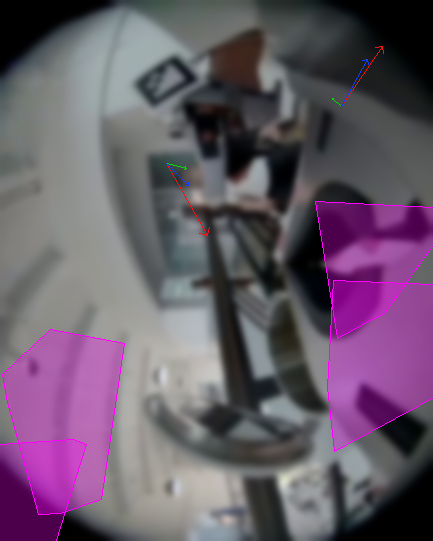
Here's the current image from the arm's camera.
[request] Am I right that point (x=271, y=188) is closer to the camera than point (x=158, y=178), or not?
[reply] Yes
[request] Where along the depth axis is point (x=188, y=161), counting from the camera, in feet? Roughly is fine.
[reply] 8
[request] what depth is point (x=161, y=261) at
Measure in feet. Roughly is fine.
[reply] 13
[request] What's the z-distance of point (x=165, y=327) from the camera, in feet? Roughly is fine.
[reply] 11
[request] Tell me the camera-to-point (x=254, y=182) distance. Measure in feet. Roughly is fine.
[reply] 3
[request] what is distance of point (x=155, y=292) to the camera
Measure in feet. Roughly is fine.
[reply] 11
